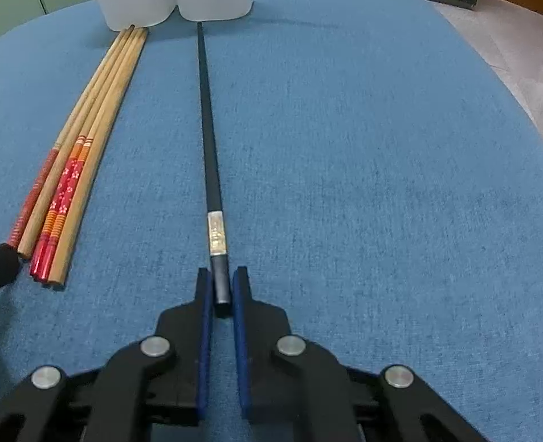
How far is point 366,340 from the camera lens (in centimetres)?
11.5

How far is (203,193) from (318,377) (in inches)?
4.11

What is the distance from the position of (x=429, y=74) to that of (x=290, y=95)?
10.3 centimetres

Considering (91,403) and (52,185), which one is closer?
(91,403)

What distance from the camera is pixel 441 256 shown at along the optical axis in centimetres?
13.2

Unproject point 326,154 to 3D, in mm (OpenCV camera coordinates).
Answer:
(27, -31, 165)

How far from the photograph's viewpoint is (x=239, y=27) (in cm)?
25.0

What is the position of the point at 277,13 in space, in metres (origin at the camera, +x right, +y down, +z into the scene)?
(0.010, -0.176, 0.263)

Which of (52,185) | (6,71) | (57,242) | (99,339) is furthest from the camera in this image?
(6,71)

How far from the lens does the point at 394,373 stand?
7.2cm

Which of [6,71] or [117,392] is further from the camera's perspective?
[6,71]

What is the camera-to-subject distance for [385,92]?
19.4cm

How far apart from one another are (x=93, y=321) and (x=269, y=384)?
0.083 m

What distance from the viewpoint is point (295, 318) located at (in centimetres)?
12.1

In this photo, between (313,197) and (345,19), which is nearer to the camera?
(313,197)

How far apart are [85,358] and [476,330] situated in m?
0.148

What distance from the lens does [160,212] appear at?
0.489 ft

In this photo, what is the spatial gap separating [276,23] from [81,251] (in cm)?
22.8

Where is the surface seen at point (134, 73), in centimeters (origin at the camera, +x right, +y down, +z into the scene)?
(-9.6, -10.5, 21.9)

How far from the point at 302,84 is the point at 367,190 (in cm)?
8.6

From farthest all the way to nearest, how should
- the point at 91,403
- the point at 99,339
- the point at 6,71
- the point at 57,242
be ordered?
the point at 6,71 > the point at 57,242 > the point at 99,339 > the point at 91,403

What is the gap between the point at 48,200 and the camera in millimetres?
151

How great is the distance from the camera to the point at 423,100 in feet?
0.622
